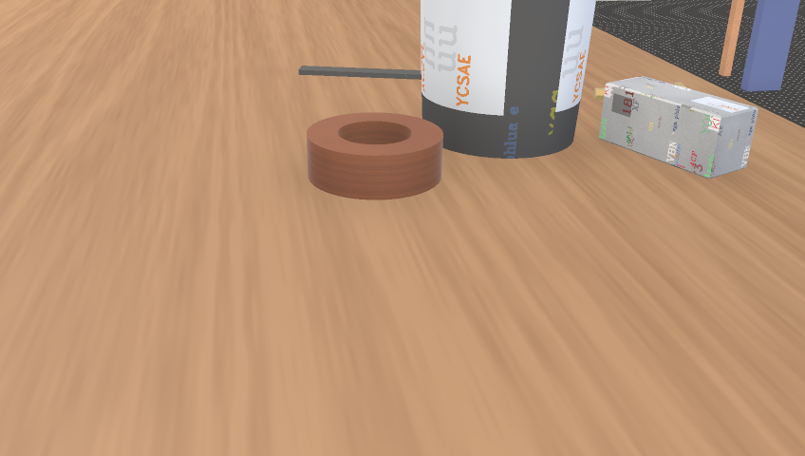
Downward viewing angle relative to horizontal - 25°
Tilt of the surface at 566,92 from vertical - 3°
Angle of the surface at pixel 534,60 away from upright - 2°
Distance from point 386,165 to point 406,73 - 19.5 centimeters
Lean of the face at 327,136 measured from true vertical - 90°
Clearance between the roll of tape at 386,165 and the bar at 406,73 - 13.6 centimeters
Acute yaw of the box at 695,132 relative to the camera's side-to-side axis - 56°
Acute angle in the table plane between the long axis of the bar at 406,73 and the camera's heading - 86°
